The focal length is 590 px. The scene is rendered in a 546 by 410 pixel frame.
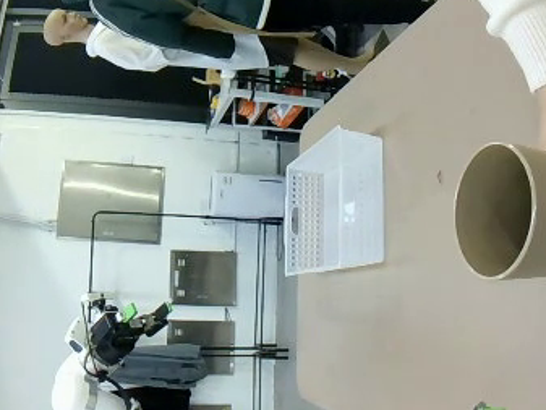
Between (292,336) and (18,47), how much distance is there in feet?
10.019

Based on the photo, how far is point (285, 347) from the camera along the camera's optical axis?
4.166 metres

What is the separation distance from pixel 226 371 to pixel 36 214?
178.9cm

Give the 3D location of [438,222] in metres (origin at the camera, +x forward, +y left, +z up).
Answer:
(0.705, -0.203, -0.021)

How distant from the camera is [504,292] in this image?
0.565m

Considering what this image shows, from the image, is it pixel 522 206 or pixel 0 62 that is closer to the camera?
pixel 522 206

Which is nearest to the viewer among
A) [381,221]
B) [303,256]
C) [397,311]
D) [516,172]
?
[516,172]

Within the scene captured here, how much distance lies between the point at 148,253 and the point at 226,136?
1.056 m

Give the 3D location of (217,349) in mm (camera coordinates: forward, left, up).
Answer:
(4121, 401, -1030)

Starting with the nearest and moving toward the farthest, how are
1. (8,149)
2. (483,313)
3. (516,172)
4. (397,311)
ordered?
(516,172) < (483,313) < (397,311) < (8,149)

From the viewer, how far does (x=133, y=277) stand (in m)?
4.094

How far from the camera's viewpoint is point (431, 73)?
0.744 metres

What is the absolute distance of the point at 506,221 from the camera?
39.8 cm

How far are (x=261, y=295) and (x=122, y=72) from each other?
201.0cm

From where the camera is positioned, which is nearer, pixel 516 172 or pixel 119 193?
pixel 516 172

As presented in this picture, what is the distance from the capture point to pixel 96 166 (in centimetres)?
416.7

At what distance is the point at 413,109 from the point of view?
0.789 metres

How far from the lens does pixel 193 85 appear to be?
4470mm

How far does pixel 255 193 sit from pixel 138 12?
2.383 metres

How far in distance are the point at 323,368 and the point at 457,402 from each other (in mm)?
460

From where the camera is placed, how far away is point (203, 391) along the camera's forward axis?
4102 mm

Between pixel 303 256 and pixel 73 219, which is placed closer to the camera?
pixel 303 256

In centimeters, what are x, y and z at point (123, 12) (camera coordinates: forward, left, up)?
(194.4, 52.3, 67.7)
